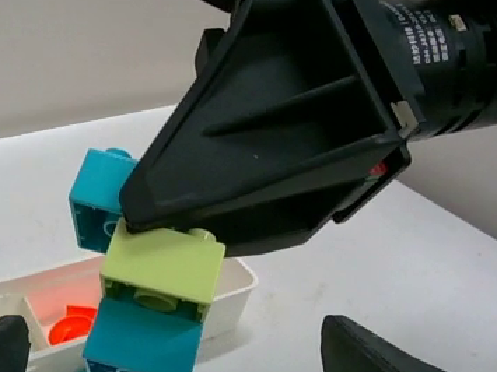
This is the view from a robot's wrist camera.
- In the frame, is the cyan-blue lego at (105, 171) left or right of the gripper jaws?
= left
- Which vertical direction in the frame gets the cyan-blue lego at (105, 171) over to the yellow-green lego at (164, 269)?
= down
